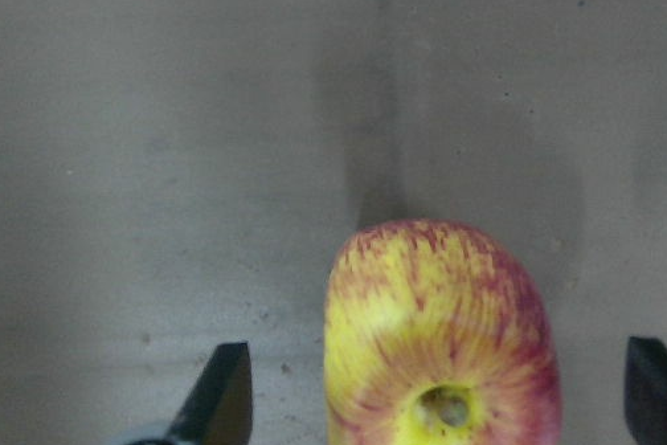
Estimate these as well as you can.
fingertips → the apple - 1 inch
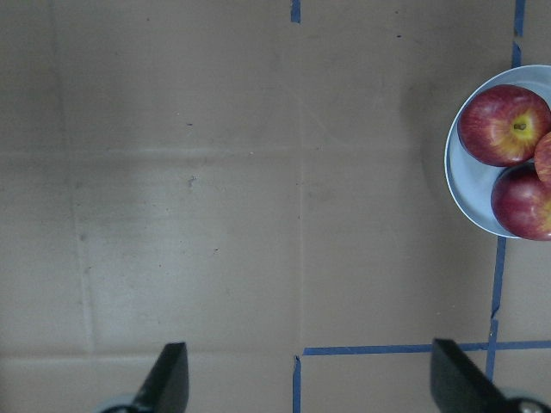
fingertips → the apple at [502, 125] - 12 inches
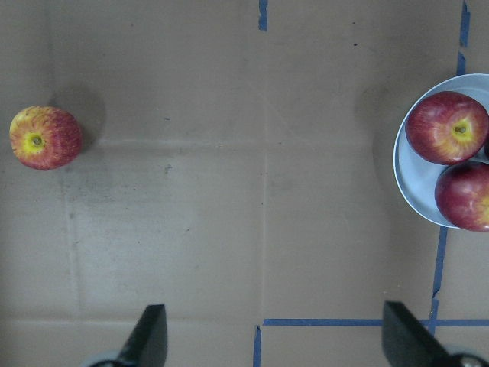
fingertips → the apple at [44, 133] - 13 inches
